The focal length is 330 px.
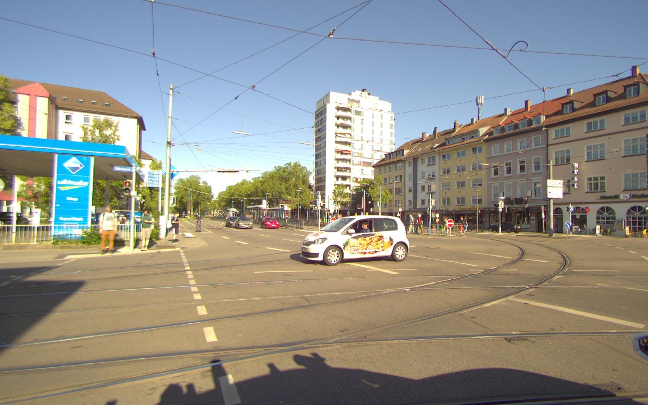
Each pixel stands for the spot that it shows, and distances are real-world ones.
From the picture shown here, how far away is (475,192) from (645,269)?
50533 mm

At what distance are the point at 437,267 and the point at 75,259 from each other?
1109cm

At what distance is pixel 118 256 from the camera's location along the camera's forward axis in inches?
454

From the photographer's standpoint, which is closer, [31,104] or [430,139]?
[31,104]

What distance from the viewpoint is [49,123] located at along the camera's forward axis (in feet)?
159

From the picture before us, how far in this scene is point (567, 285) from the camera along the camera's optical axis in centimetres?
722

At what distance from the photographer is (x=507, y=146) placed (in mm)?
52088

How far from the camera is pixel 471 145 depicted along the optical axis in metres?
58.1

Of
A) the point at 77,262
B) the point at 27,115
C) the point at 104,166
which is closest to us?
the point at 77,262

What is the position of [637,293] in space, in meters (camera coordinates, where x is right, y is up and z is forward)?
(5.98, -1.63, 6.39)

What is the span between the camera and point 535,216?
4808 centimetres

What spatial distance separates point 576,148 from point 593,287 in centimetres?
4554

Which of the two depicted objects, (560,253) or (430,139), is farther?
(430,139)

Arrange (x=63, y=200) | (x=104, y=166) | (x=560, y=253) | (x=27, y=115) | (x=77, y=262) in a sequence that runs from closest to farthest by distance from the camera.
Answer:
(x=77, y=262) → (x=560, y=253) → (x=63, y=200) → (x=104, y=166) → (x=27, y=115)

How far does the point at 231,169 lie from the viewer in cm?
3192

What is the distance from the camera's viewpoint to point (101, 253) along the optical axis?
12331 millimetres

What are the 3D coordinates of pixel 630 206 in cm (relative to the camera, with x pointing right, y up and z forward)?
(3769, -20, 4117)

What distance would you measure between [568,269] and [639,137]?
41068 mm

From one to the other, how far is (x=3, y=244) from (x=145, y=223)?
509 centimetres

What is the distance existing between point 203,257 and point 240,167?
22.1m

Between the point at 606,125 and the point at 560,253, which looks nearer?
the point at 560,253

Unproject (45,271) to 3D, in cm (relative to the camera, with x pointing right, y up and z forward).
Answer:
(-671, -153, 794)

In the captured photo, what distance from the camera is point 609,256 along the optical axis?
12116 millimetres
